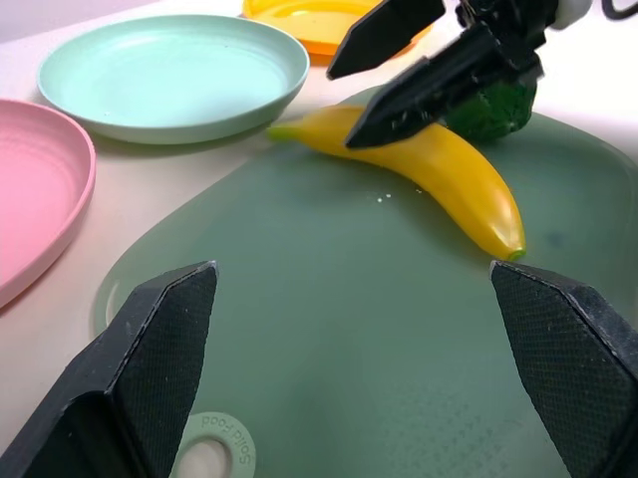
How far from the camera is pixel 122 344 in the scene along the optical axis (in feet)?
0.205

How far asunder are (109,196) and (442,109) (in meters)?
0.187

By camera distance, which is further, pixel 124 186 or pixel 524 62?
pixel 124 186

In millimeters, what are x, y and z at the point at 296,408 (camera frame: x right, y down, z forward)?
(-8, 62, 145)

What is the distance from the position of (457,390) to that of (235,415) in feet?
0.277

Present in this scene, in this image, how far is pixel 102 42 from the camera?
32.5 cm

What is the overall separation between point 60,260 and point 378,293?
156mm

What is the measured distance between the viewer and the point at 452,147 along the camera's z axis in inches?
8.34

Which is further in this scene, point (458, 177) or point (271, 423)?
point (458, 177)

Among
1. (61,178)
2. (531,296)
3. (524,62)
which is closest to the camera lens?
(531,296)

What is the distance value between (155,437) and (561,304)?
0.250 ft

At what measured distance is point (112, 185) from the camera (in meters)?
0.231

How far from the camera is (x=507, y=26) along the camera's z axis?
179 mm

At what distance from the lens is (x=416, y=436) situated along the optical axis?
0.460 feet

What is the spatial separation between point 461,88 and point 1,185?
0.839ft

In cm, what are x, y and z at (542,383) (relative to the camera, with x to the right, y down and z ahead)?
(4.5, 2.9, 7.9)

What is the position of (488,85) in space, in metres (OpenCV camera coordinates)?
(0.080, -0.074, 0.184)

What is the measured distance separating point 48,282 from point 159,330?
0.152 metres

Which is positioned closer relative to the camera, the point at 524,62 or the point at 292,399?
the point at 292,399

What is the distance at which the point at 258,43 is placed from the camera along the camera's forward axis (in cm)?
34.9

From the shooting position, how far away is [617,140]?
0.906 ft

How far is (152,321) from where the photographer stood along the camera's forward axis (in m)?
0.067

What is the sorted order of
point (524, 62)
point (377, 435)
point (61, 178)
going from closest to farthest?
point (377, 435) < point (524, 62) < point (61, 178)
